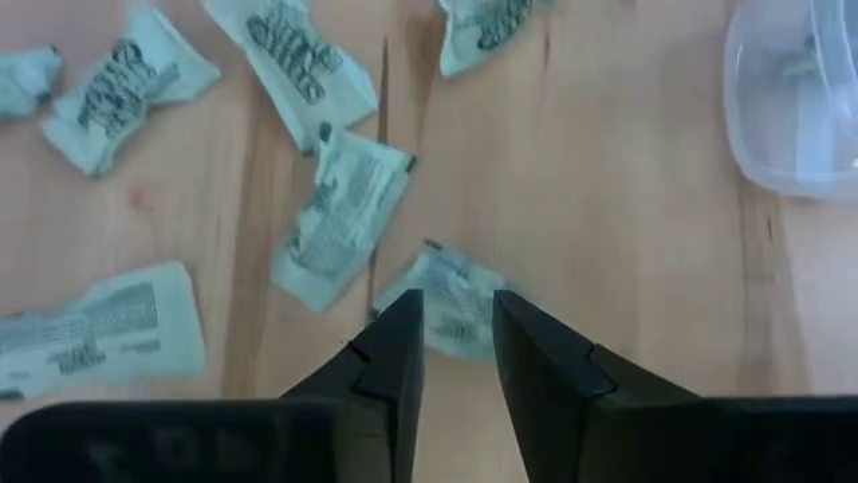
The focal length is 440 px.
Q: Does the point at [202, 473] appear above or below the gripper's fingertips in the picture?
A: below
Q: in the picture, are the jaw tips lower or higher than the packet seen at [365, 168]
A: lower
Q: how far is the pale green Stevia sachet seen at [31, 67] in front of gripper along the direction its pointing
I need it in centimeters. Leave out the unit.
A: 5.2
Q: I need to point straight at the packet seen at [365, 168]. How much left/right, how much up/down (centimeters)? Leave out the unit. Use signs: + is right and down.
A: (-2.9, -2.8)
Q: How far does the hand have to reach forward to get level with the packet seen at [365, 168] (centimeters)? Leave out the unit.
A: 4.1
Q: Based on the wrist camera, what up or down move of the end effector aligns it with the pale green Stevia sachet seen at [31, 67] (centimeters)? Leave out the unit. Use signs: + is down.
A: -5.8
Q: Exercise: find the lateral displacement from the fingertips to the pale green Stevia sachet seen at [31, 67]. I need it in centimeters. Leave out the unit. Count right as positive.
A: -13.6
